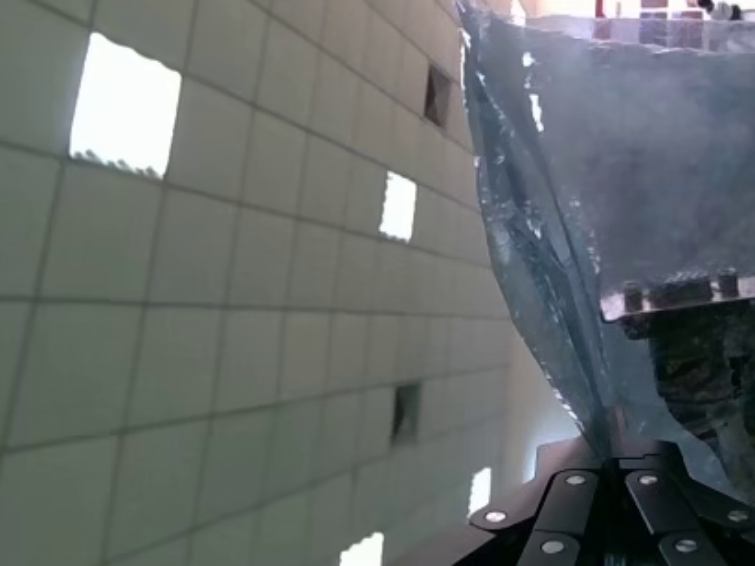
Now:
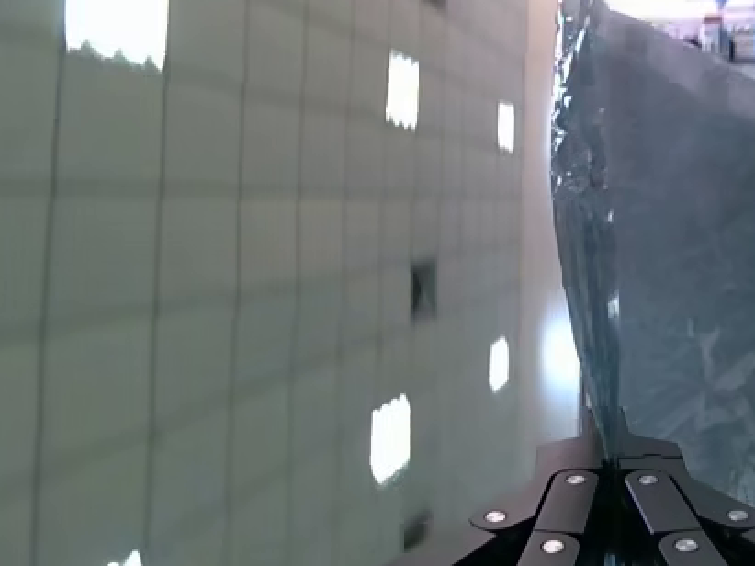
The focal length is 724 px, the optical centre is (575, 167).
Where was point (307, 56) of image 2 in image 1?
[306, 171]
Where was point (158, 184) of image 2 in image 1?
[143, 297]
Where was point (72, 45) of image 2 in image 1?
[75, 151]
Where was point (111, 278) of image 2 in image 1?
[81, 395]
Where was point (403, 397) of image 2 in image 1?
[376, 536]
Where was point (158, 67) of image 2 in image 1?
[159, 174]
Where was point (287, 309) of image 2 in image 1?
[262, 431]
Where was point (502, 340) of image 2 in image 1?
[485, 471]
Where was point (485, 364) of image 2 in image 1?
[466, 497]
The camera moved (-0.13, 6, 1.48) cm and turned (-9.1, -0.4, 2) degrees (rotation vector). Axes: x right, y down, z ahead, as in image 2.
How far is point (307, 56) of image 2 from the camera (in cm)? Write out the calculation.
Match in image 1: (306, 171)
Lens distortion: small
With the camera's turn undone = (306, 171) rotated by (9.1, 0.4, -2) degrees = (307, 65)
Disparity in y = 65 − 56 = 9 px, too small to triangulate
Depth by eye ≈ 462.8 cm
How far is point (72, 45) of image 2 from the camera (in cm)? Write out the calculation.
Match in image 1: (75, 151)
Lens distortion: too large to triangulate
Depth by eye ≈ 304.1 cm
